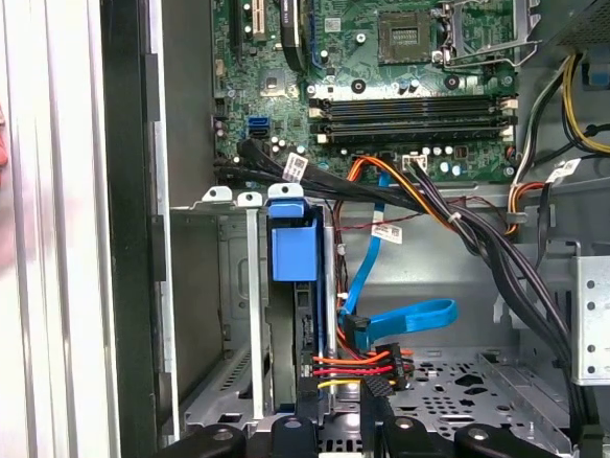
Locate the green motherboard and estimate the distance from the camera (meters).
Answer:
(400, 96), 0.339 meters

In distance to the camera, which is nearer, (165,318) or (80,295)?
(165,318)

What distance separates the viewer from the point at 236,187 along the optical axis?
35.0 centimetres

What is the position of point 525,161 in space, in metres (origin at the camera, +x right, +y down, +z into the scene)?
(0.175, -0.053, 0.322)

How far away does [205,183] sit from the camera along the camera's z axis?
315mm

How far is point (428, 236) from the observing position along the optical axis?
35.6 centimetres

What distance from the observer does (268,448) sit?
106 mm

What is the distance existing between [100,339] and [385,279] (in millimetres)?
268

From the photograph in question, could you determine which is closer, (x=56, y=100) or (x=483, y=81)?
(x=483, y=81)

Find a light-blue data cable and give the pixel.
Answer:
[412, 316]

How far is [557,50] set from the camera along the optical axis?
307mm

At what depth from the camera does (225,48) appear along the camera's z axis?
350 mm

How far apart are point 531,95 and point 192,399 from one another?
0.34 meters

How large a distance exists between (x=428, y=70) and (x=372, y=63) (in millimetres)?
46

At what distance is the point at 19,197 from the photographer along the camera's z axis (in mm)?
391

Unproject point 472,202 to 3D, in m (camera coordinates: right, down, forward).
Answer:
(0.139, -0.022, 0.340)

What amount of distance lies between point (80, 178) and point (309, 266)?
0.929 feet

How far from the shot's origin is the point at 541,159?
13.11 inches

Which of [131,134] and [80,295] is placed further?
[80,295]
